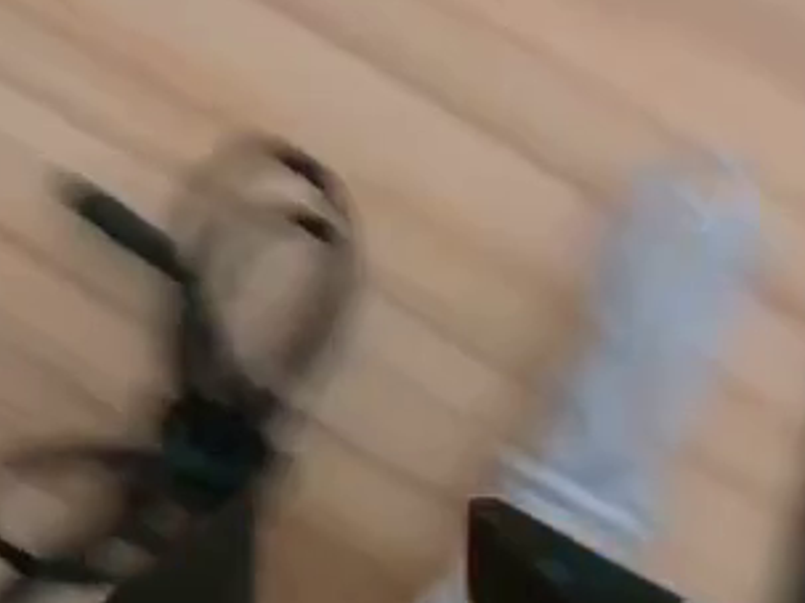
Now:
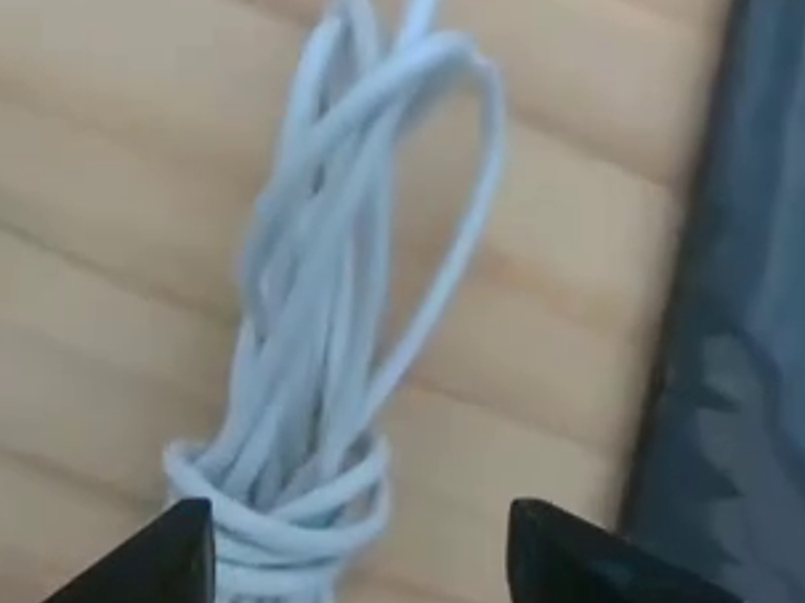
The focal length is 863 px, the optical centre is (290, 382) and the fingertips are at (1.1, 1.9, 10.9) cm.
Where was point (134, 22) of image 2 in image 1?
[489, 180]
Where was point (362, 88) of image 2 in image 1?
[679, 247]
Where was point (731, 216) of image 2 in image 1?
out of view
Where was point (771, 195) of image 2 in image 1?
out of view
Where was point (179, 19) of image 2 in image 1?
[519, 185]
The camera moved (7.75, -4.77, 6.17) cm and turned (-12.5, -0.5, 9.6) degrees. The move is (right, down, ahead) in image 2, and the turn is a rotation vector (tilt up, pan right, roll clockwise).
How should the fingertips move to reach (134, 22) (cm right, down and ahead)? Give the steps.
Same point in image 1: (489, 180)
Lens distortion: small
Corrected for the turn = (489, 180) rotated by (12.5, 0.5, -9.6) degrees = (458, -68)
Parallax in x = 458 - 134 = 324 px
Pixels from centre = 458 - 290 = 168 px
Depth = (focal length · move right - pixels from centre · move ahead) / parallax = (863 · 7.75 - 168 · 6.17) / 324 = (6688.25 - 1036.56) / 324 = 5651.69 / 324 = 17.4 cm
Right of the camera = (x - centre x) · depth / focal length = (134 - 290) · 17.4 / 863 = -3.1 cm
Down from the camera = (y - centre y) · depth / focal length = (22 - 382) · 17.4 / 863 = -7.3 cm
Offset = (right, down, depth) - fingertips = (-3.1, -7.3, 17.4) - (1.1, 1.9, 10.9) = (-4.2, -9.2, 6.5) cm
Would closing now pinch that exact spot? no
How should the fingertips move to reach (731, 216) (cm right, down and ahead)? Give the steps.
Same point in image 1: out of view, so can't triangulate
Depth by eye ≈ 16.4 cm
Right of the camera = (x - centre x) · depth / focal length = (731 - 290) · 16.4 / 863 = 8.4 cm
Down from the camera = (y - centre y) · depth / focal length = (216 - 382) · 16.4 / 863 = -3.2 cm
Offset = (right, down, depth) - fingertips = (8.4, -3.2, 16.4) - (1.1, 1.9, 10.9) = (7.3, -5.1, 5.5) cm
Would closing now pinch that exact spot? no
